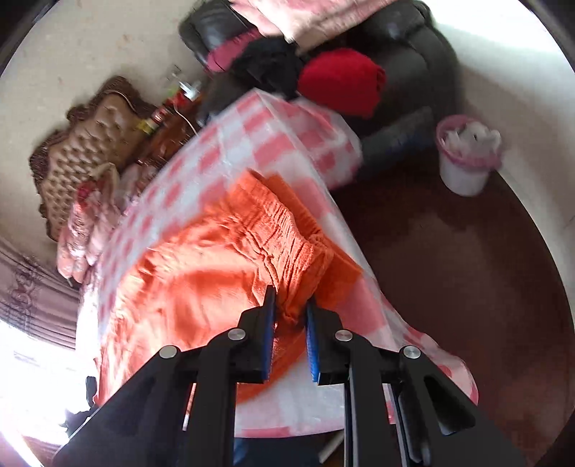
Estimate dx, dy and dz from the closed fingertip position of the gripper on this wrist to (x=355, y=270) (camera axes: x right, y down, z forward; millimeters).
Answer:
(46, -13, 21)

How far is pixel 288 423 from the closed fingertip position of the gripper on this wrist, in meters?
0.13

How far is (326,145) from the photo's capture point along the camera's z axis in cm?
52.3

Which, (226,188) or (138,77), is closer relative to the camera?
(226,188)

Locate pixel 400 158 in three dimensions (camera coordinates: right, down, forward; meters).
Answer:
(0.416, -0.297, 0.714)

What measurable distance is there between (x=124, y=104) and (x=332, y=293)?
5.463ft

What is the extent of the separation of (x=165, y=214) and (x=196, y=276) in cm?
24.6

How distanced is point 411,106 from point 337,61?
28.9 centimetres

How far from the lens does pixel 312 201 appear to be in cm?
22.4

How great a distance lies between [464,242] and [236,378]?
2.781 ft

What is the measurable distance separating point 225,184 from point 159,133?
3.358 feet

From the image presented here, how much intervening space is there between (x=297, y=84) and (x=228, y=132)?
0.23m

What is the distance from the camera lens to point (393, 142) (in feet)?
2.13

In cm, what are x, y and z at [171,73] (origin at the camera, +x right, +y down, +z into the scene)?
(-75.8, -106.4, 98.4)

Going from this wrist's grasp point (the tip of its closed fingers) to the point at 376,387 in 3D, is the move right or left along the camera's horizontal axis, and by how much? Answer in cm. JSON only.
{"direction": "right", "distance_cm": 2.5}

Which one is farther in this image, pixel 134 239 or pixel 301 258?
pixel 134 239

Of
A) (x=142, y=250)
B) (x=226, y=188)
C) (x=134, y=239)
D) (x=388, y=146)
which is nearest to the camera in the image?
(x=226, y=188)

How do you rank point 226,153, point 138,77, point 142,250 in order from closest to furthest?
point 226,153
point 142,250
point 138,77

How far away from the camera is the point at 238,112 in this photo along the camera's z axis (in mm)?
416

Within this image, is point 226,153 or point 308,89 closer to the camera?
point 226,153

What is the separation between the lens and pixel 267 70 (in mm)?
515

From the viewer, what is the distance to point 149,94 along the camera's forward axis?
103.7cm

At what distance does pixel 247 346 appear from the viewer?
0.247ft

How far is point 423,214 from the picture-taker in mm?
734

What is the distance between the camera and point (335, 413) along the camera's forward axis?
13.3 cm

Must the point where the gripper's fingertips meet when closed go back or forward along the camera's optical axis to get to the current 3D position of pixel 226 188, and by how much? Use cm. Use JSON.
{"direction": "forward", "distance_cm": 18.5}

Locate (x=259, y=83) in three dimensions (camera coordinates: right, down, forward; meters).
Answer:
(-0.089, -0.464, 0.547)
